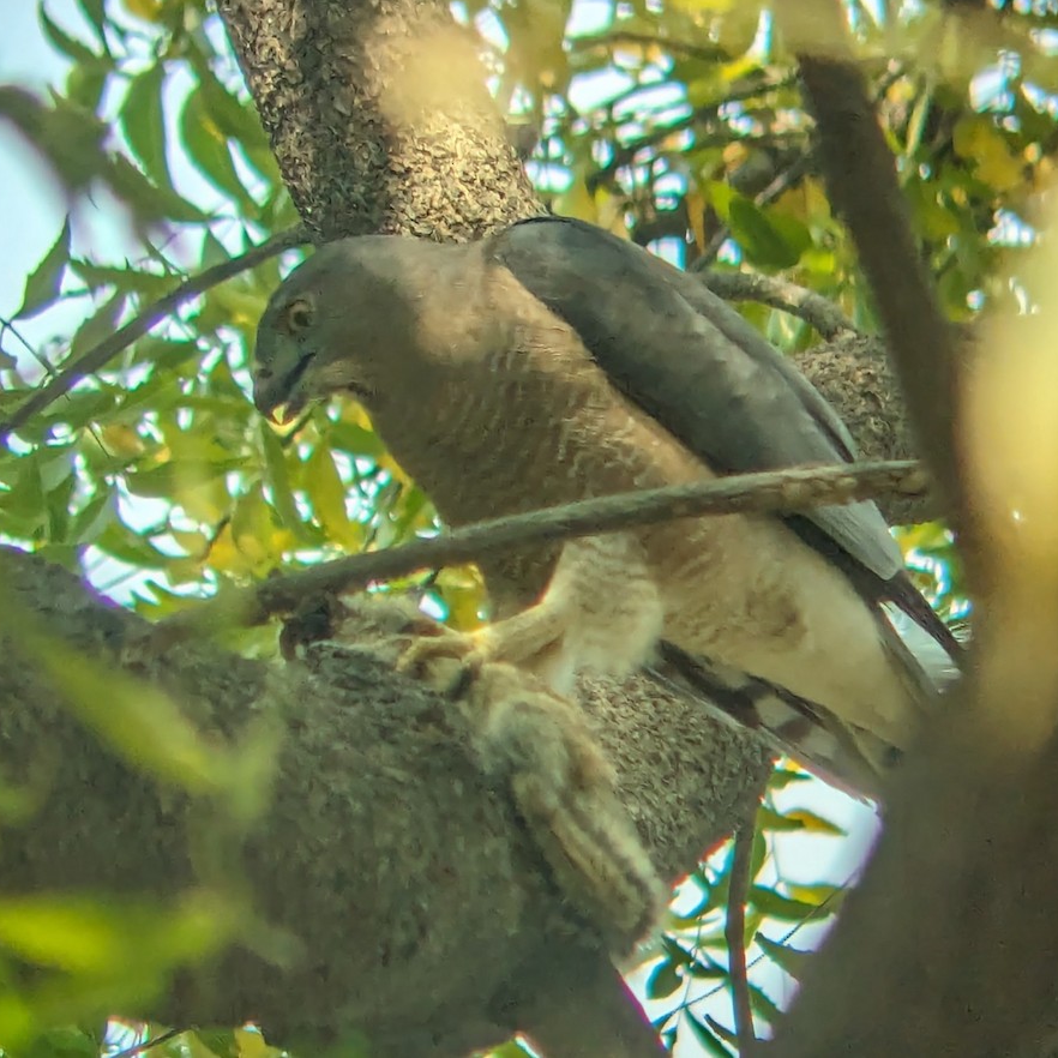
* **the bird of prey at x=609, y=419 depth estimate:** 631 millimetres.
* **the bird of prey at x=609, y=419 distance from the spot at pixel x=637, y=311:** 37 millimetres.
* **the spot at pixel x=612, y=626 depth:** 617 millimetres.
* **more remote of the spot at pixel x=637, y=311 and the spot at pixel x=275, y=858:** The spot at pixel x=637, y=311.
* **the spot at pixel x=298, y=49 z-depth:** 643 millimetres.
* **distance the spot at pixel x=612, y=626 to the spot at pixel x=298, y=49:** 198 millimetres.
